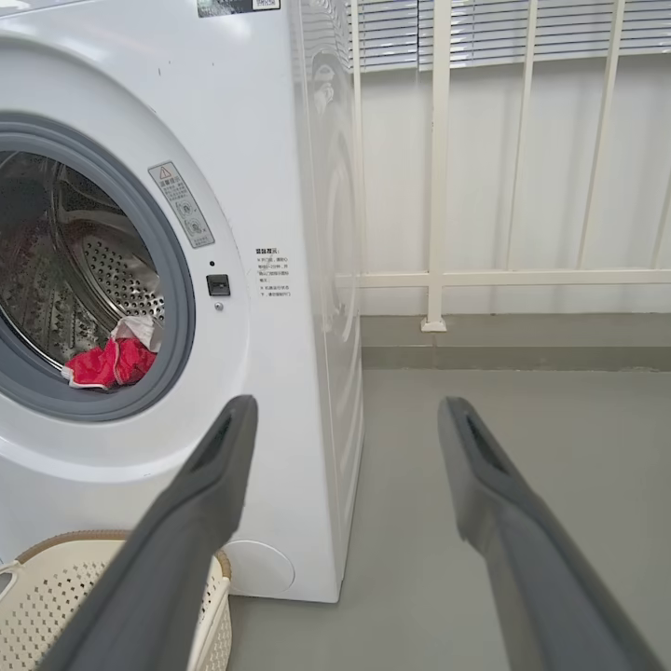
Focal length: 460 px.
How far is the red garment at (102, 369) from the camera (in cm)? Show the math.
Real span ≈ 10.8 cm
Opposite edges: (71, 386), (146, 348)
Span in pixels = sqrt((146 - 71)^2 + (386 - 348)^2) = 84 px
Depth = focal length * real span / span in pixels = 460 * 10.8 / 84 = 59.1 cm
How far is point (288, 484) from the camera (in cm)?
55.0
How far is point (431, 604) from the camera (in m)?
0.659
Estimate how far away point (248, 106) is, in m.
0.380
